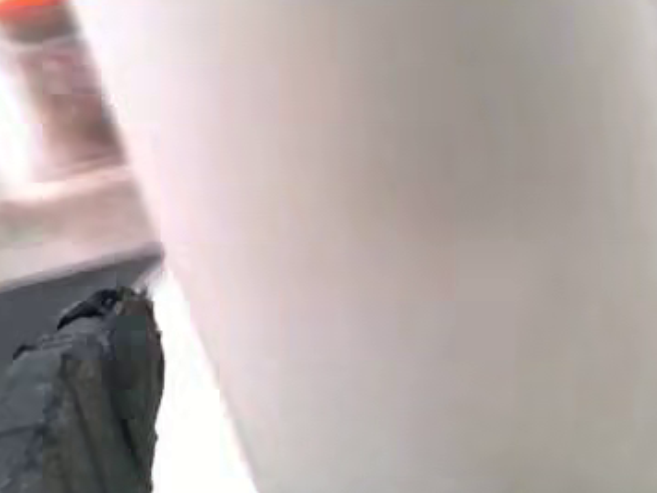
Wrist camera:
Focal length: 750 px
2.7 centimeters: is point (x=325, y=287) farther than that from the camera? Return a boolean. true
How far do you reckon point (x=506, y=298) is from point (x=325, y=287)? Give it in cm. 1.3
Point (x=283, y=475) — depth? Give it in cm. 6.2
depth from camera for point (x=406, y=420)
Give it in cm. 5.6
What depth would a depth sensor at the camera report for point (x=441, y=408)? Give it in cm. 5.6
